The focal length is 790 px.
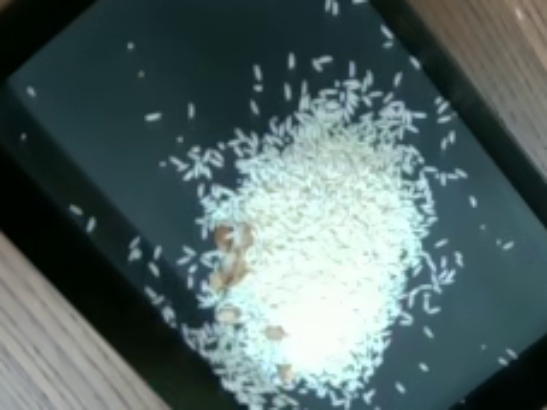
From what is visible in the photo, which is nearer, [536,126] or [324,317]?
[536,126]

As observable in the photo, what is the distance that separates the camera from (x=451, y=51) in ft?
1.147

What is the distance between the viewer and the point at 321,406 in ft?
1.261

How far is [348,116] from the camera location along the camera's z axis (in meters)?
0.359

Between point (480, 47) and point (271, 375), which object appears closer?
point (480, 47)

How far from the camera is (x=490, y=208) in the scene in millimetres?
358

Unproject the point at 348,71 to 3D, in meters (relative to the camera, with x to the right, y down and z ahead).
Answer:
(0.035, -0.060, 0.356)

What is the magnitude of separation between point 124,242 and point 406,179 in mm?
134

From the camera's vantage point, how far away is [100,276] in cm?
38.4

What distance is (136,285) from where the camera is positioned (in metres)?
0.384

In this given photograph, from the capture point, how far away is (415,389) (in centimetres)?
37.8

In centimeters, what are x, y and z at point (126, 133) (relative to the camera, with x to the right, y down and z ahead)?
(-6.4, -3.2, 37.3)

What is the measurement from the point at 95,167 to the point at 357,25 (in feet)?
0.443

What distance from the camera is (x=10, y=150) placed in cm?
38.0

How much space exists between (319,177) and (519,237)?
0.324 feet

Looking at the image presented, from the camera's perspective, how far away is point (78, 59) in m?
0.370

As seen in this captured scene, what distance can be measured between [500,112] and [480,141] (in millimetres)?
16

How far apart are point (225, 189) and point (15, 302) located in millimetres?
112

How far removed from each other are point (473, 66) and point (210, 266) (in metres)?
0.153

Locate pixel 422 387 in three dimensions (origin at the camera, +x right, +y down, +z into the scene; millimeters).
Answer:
(74, 90, 377)

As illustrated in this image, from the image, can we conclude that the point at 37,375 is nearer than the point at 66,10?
No
